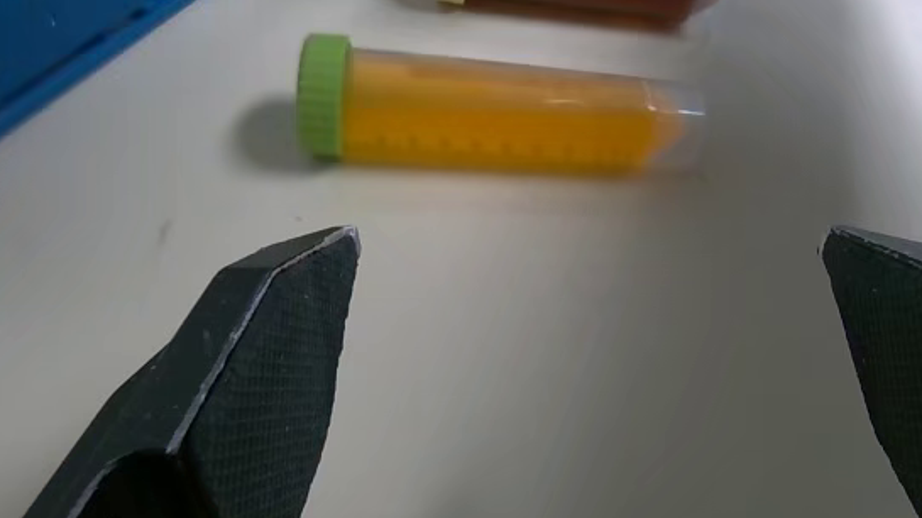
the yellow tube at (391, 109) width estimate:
3.2 centimetres
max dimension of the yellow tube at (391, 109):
12.5 centimetres
